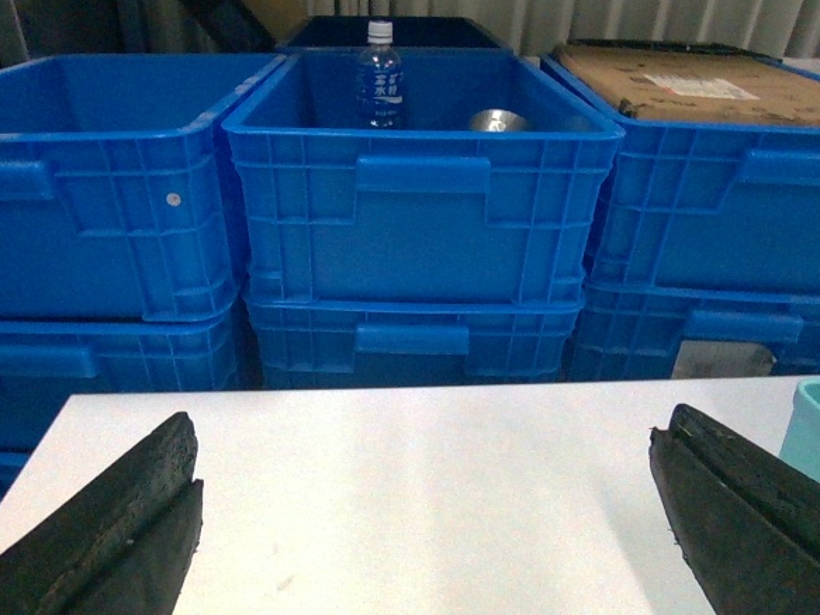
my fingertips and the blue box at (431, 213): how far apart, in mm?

About 376 millimetres from the blue box at (431, 213).

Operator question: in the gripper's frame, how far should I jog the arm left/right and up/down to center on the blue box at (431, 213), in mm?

Shift 33 millimetres to the right and 111 millimetres down.

